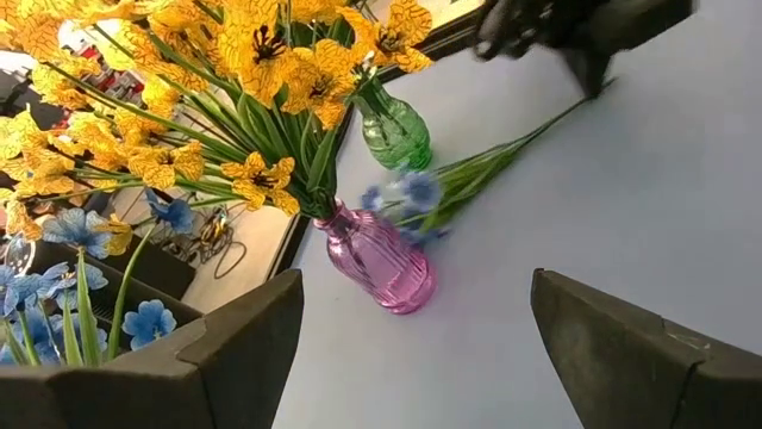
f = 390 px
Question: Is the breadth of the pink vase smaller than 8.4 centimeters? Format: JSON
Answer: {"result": true}

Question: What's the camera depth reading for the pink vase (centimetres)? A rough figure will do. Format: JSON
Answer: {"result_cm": 33}

